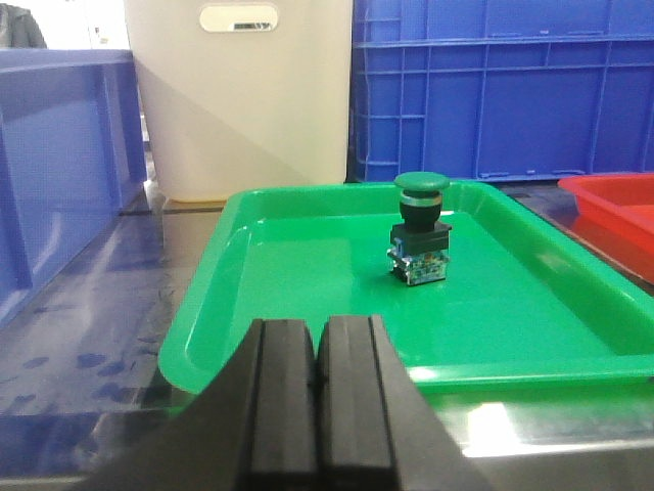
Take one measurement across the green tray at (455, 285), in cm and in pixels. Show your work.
Physical span ≈ 25.8 cm
Edges: (189, 287), (633, 285)
Span in the image = √((633 − 189)² + (287 − 285)²) = 444 px
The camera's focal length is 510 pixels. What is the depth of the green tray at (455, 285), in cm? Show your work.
Depth = focal length × physical span / span in the image = 510 × 25.8 / 444 = 29.6 cm
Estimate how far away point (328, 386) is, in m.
0.085
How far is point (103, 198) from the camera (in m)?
0.482
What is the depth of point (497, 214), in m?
0.444
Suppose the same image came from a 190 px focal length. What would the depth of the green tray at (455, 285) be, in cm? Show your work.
Depth = focal length × physical span / span in the image = 190 × 25.8 / 444 = 11.0 cm
